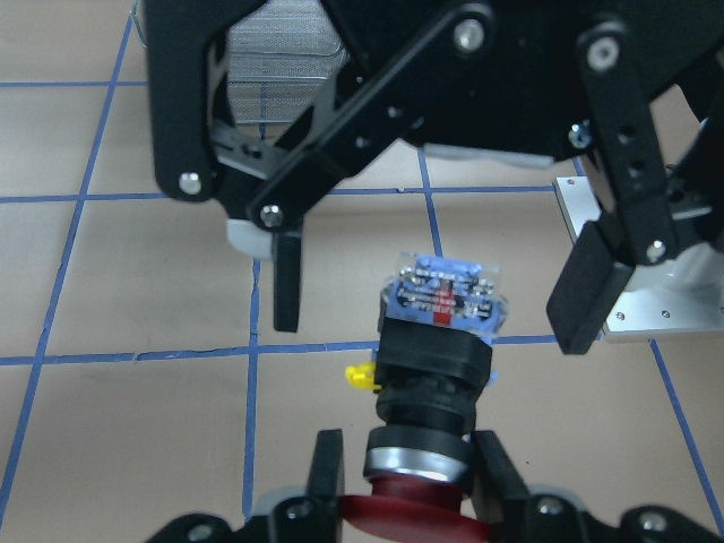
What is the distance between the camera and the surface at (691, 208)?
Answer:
14.1 centimeters.
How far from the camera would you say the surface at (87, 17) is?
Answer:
91.8 centimeters.
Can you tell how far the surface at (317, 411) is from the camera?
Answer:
57.9 centimeters.
